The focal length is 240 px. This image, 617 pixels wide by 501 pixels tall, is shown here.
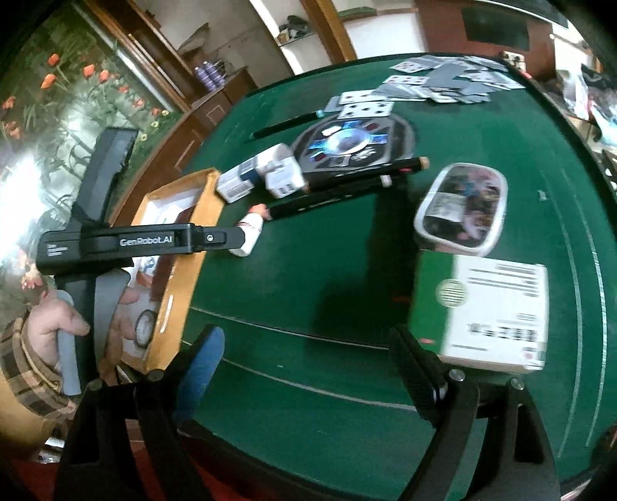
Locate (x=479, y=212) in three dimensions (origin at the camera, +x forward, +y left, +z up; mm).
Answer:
(154, -141, 39)

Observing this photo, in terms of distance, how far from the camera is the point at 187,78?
3.624ft

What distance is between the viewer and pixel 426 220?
178 millimetres

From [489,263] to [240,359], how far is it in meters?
0.23

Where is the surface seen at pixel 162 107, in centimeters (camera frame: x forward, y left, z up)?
(100.3, 85.6, 91.5)

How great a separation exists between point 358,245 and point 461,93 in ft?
1.12

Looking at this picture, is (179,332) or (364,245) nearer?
(364,245)

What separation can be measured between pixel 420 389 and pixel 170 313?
27.2 cm

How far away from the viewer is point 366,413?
15.3 centimetres

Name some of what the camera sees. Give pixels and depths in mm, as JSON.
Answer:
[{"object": "tape roll", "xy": [145, 326], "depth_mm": 284}]

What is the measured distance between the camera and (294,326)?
0.697ft

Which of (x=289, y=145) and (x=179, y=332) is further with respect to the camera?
(x=289, y=145)

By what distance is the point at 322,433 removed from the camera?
157 millimetres

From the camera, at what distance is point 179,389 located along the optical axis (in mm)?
67

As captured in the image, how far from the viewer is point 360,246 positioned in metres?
0.22

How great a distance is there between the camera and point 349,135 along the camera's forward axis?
310mm

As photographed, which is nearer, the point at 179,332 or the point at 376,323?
the point at 376,323

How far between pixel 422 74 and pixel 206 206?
491 mm
